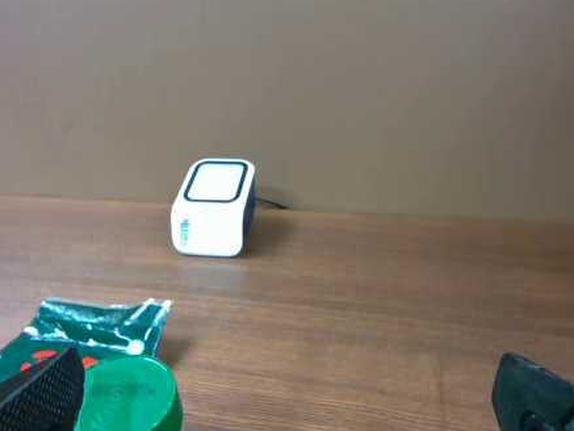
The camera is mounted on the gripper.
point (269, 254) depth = 0.532 m
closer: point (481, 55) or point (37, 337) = Point (37, 337)
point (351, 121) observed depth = 0.583 m
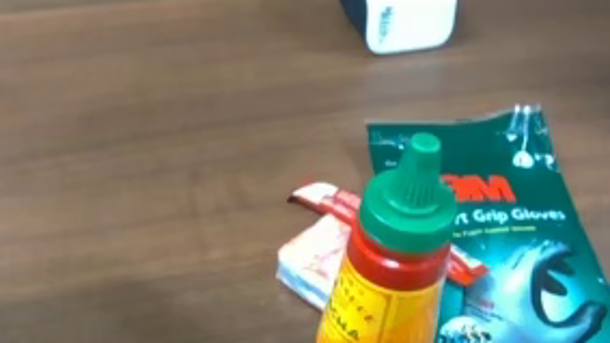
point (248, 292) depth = 0.447 m
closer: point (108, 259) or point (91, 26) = Point (108, 259)
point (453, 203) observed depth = 0.298 m
